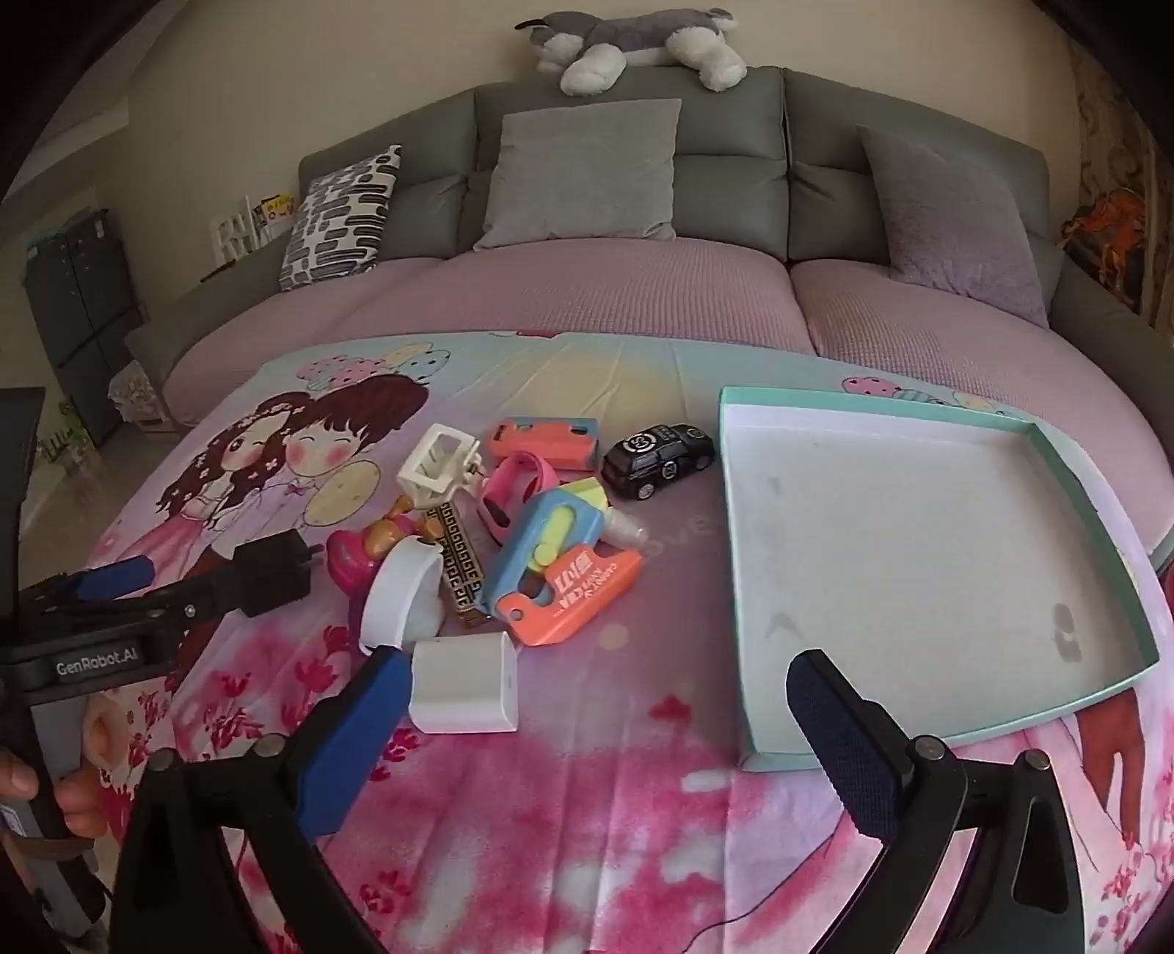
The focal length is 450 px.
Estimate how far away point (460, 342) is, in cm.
44.6
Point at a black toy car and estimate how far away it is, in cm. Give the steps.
Position in the image: (658, 455)
Edges: (643, 431), (669, 482)
Apparent size = sqrt((669 - 643)**2 + (482 - 431)**2) = 57 px
True size ~ 3.4 cm
Depth = focal length * true size / apparent size = 450 * 3.4 / 57 = 26.8 cm
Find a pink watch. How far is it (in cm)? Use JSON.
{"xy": [507, 494], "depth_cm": 27.6}
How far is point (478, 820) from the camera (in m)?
0.145
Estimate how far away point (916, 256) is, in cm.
54.9
